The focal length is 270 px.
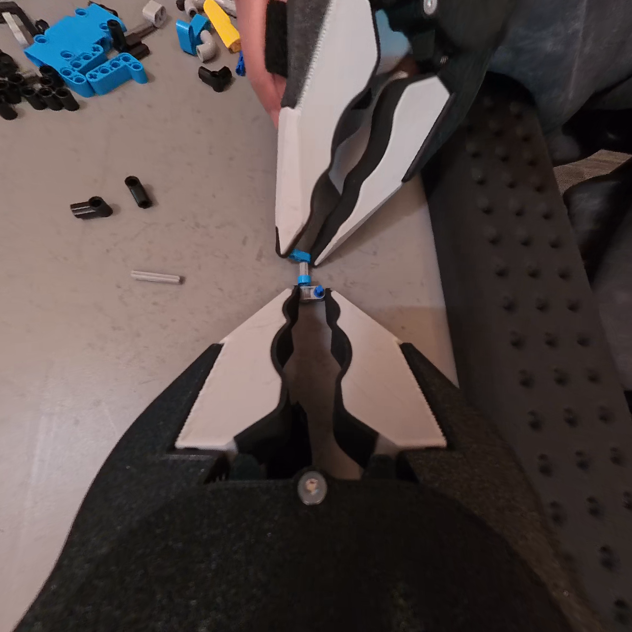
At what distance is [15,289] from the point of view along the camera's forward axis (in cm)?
12.9

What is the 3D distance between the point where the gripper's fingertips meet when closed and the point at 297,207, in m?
0.046

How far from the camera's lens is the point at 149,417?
6.9 cm

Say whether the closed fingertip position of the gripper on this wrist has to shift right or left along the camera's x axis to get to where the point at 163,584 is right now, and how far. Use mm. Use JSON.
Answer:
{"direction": "left", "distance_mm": 23}

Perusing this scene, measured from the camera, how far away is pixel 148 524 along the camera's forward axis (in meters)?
0.046

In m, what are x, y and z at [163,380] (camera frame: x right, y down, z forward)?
(-0.076, 0.032, 0.132)

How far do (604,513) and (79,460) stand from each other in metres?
0.255

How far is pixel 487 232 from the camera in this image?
0.167m

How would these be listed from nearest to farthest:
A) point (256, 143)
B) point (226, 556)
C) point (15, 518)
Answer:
1. point (226, 556)
2. point (15, 518)
3. point (256, 143)

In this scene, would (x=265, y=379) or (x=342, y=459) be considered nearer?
(x=265, y=379)

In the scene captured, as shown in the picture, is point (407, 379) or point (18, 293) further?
point (18, 293)

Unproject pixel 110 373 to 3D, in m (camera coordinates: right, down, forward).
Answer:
(-0.099, 0.028, 0.128)

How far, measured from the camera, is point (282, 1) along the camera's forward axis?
0.333 ft

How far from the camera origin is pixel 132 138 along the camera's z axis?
0.160 m

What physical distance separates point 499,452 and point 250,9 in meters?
0.173

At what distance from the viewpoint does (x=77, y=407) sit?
0.402 ft

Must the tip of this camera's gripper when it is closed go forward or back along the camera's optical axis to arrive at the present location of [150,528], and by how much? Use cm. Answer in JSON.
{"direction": "back", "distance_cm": 10.7}

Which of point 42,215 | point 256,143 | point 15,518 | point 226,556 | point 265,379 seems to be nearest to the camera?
point 226,556

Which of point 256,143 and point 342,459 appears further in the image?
point 256,143

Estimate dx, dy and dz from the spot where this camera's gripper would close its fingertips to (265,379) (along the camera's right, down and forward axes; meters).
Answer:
(-0.015, 0.034, -0.073)

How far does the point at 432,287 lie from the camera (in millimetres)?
173

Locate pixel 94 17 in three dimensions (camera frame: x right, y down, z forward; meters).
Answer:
(-0.139, -0.187, 0.166)

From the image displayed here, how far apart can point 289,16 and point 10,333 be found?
17.9cm

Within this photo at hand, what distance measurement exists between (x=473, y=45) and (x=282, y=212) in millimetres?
106

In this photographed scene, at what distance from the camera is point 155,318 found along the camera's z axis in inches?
5.44

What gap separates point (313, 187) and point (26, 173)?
158 millimetres

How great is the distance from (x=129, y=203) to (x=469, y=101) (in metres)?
0.186
